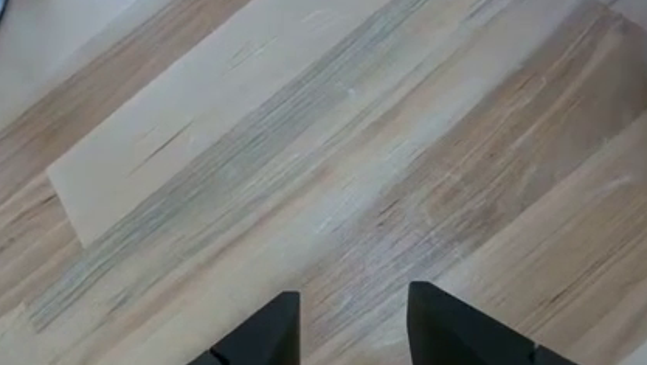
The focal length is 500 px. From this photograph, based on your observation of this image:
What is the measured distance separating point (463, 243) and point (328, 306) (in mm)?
43

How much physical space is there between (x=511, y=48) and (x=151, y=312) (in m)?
0.145

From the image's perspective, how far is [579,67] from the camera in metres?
0.156

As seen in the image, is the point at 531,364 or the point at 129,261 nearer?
the point at 531,364

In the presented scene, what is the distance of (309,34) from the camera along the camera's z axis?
0.622 ft

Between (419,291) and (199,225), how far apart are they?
9.4cm

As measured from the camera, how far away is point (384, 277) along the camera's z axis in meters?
0.146

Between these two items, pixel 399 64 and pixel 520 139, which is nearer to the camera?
pixel 520 139

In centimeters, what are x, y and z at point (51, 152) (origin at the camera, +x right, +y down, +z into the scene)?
(-11.1, -1.2, 20.2)

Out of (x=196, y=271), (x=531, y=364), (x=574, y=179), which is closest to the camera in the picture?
(x=531, y=364)

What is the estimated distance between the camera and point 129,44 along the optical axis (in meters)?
0.214

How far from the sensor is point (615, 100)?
149 mm

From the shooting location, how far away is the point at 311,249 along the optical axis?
0.511ft

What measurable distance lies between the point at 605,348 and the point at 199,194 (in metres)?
0.130

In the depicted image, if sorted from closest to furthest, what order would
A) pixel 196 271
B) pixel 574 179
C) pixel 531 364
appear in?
pixel 531 364
pixel 574 179
pixel 196 271

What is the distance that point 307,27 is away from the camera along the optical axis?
191 millimetres

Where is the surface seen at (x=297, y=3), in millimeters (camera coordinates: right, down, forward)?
(-10, -68, 197)

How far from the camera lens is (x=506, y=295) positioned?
0.135 meters

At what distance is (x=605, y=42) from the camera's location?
0.157m

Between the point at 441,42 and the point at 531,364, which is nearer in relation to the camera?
the point at 531,364

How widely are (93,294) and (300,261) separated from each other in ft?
0.249

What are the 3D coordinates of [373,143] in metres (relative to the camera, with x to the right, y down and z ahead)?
(0.016, -0.012, 0.165)

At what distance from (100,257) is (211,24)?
0.101m
